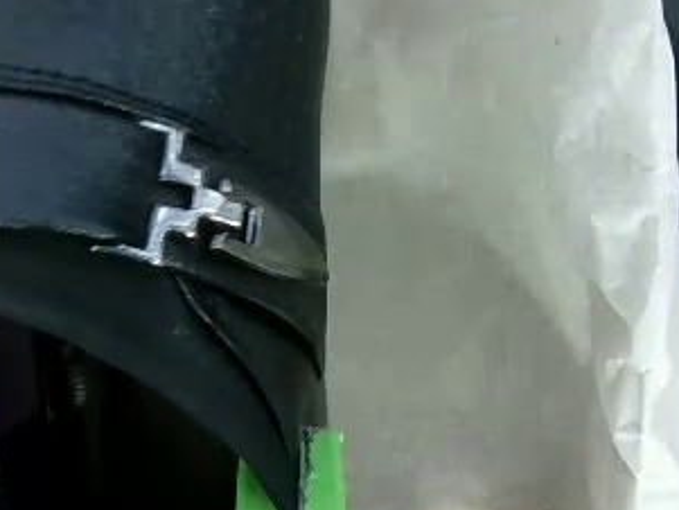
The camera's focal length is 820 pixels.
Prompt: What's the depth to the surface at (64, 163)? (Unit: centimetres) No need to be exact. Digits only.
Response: 11

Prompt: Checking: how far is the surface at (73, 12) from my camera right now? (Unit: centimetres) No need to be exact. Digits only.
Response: 11

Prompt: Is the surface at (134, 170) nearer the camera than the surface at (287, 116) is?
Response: Yes.

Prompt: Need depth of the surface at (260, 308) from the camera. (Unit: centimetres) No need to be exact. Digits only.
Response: 12

